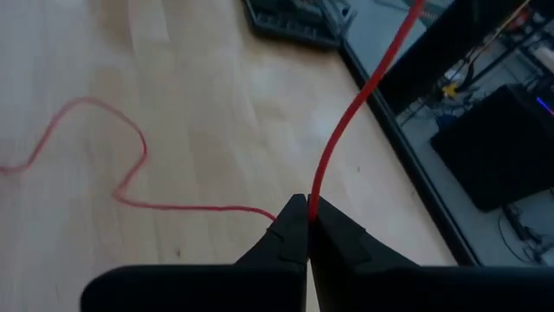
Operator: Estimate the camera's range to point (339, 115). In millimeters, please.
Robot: ~420 millimeters
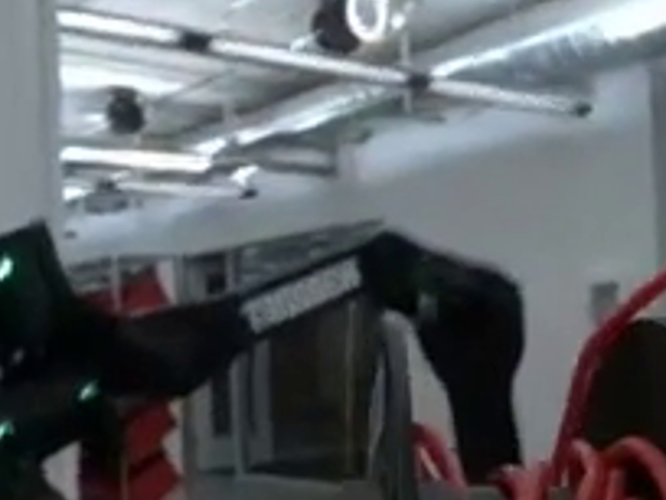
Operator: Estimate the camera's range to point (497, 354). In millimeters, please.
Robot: ~751 millimeters
